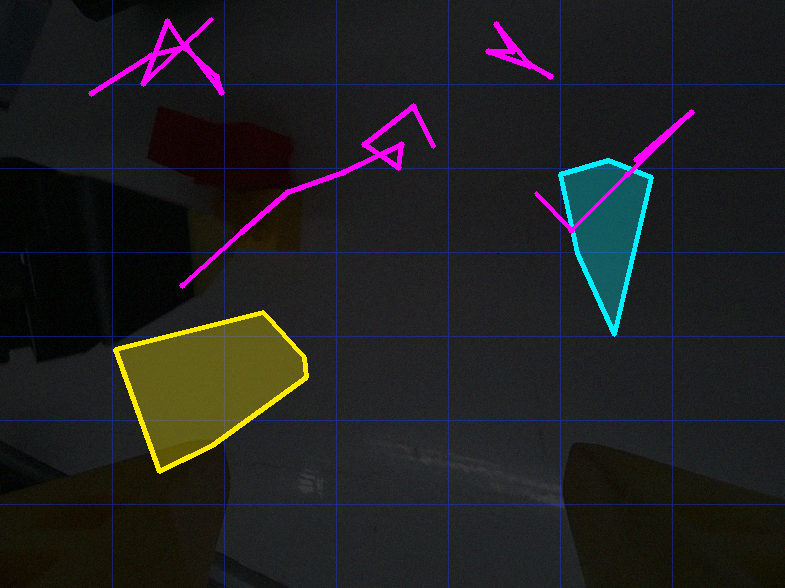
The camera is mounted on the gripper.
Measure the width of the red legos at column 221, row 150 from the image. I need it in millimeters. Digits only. 33
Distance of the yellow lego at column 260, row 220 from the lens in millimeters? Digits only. 250
